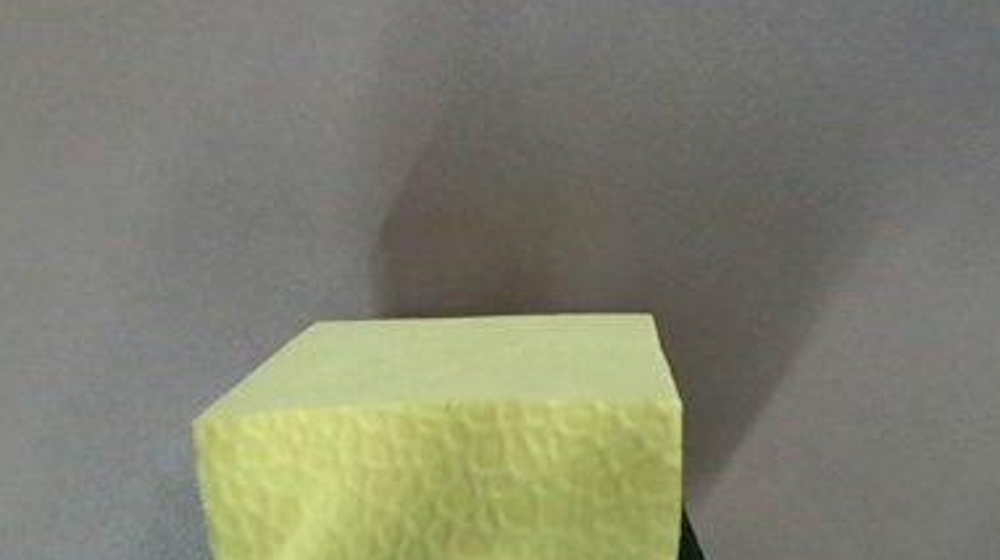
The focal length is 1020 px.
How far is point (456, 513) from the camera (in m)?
0.122
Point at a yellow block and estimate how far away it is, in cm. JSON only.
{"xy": [440, 495], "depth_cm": 12.1}
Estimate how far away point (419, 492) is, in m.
0.121
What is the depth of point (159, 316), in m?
0.205
